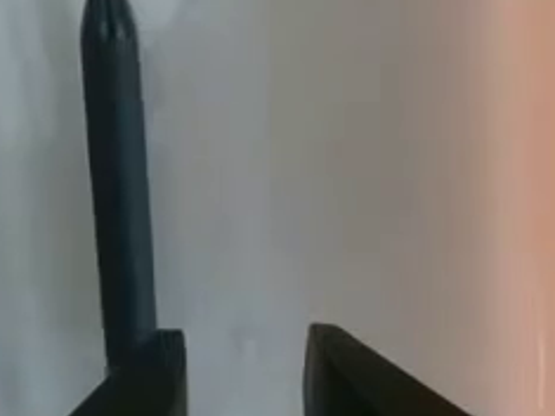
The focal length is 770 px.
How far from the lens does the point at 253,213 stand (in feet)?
0.473

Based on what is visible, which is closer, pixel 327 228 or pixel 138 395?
pixel 138 395

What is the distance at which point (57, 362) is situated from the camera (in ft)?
0.470

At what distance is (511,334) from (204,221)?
2.49 inches

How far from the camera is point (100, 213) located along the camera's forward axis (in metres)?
0.136

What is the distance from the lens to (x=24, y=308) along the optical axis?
0.462 ft

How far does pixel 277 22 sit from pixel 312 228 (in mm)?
38

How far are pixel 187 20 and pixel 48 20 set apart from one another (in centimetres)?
2.5

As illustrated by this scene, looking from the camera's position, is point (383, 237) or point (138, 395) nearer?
point (138, 395)

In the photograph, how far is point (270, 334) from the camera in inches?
5.84

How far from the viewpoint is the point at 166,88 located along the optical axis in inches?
5.42

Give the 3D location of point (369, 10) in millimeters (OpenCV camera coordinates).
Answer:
(16, -35, 141)

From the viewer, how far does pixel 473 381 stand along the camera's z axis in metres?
0.155

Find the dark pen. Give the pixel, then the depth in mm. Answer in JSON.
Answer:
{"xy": [119, 176], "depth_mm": 134}

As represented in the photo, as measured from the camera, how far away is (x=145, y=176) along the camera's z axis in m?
0.136

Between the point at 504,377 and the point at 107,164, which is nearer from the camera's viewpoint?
the point at 107,164

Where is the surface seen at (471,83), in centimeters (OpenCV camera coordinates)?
(3.4, -2.2, 14.6)

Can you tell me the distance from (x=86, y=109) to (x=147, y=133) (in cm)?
1.2
